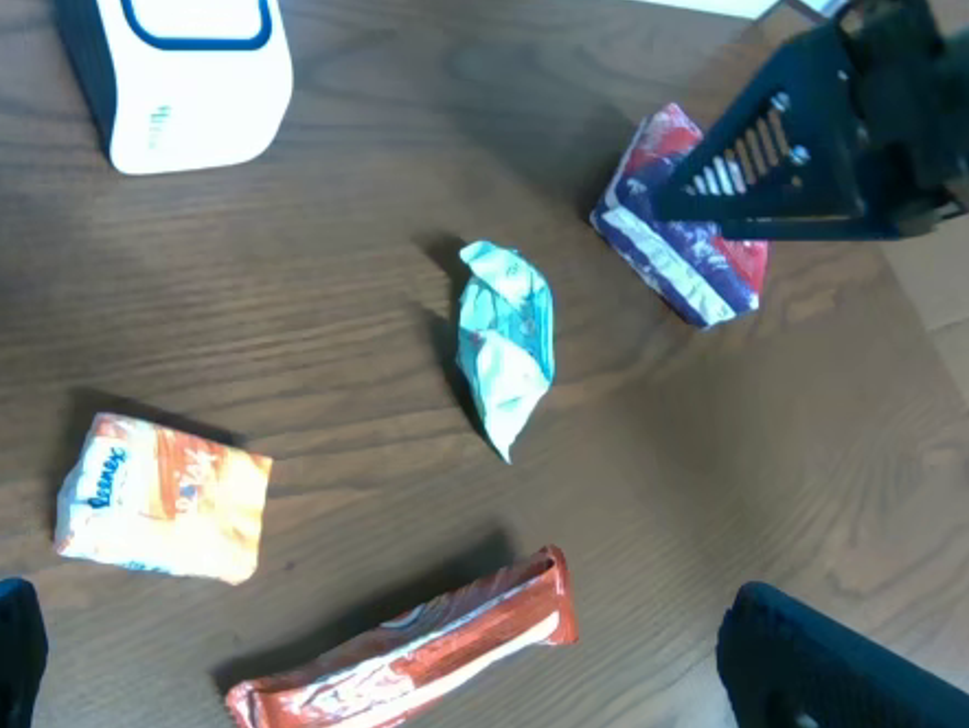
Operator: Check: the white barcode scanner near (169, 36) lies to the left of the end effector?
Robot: yes
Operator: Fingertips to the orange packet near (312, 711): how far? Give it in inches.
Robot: approximately 8.4 in
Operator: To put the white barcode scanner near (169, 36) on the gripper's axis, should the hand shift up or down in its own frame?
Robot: up
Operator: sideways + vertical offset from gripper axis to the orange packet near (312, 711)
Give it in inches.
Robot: 1.0 in to the left, 6.8 in down
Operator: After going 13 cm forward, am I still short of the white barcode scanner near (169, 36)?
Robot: yes
